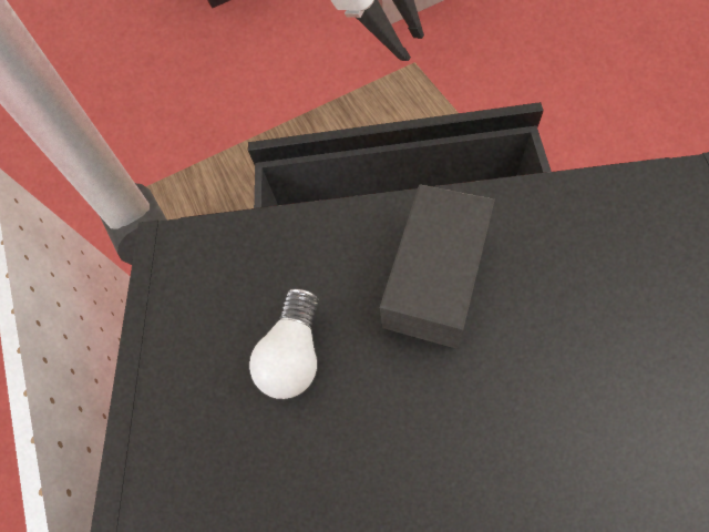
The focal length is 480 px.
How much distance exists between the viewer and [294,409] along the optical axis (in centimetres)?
23.9

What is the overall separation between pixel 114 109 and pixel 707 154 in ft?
6.71

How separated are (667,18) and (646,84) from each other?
346 mm

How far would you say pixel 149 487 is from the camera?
229 mm

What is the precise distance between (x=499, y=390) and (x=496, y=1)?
2069 mm

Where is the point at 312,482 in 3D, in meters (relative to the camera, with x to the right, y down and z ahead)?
(-0.020, 0.101, 0.223)

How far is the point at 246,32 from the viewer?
2.00m

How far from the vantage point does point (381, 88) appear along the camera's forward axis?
2.959 ft

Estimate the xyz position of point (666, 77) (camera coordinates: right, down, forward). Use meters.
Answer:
(1.046, -0.635, 1.661)

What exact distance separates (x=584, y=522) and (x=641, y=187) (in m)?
0.18

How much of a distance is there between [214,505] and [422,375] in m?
0.12

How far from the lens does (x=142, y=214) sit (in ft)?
1.86

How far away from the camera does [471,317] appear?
25.1 cm

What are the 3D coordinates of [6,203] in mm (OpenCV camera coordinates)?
(-505, -90, 677)

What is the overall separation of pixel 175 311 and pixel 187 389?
0.05 m

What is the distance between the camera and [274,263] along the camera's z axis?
0.909 feet

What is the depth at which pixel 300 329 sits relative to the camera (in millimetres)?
231

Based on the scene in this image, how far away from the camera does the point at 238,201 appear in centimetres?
81.9
